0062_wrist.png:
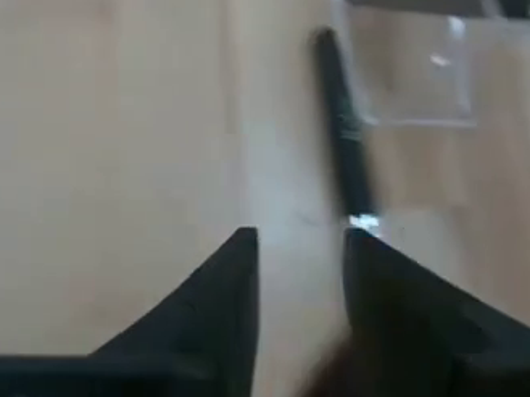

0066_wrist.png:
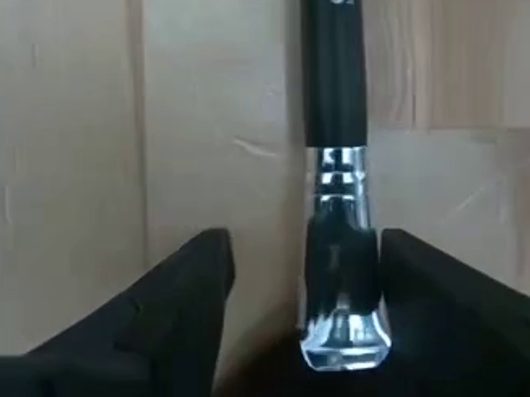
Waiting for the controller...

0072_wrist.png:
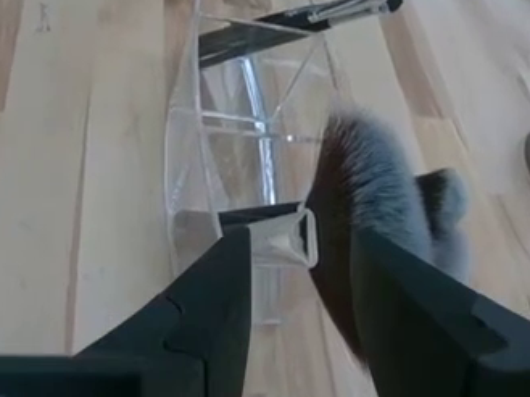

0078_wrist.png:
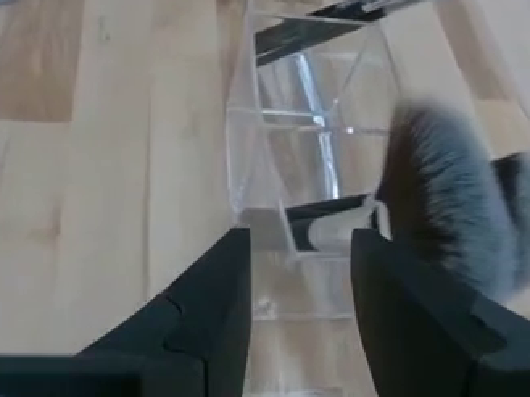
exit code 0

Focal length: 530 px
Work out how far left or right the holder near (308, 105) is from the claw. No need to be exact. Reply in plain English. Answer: The arm's lateral step to align the jaws with the holder near (308, 105) is 1 in right.
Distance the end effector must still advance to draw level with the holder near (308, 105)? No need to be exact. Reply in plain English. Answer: Projected onto the approach axis, the distance from the fingertips to the holder near (308, 105) comes to 9 in.
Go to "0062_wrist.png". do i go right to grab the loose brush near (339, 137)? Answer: yes
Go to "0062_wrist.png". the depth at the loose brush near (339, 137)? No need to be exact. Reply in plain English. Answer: The loose brush near (339, 137) is at a depth of 8 in.
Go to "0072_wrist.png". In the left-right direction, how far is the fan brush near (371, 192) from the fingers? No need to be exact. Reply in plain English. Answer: Compared with the fingertips, the fan brush near (371, 192) sits off to the side by 1 in right.
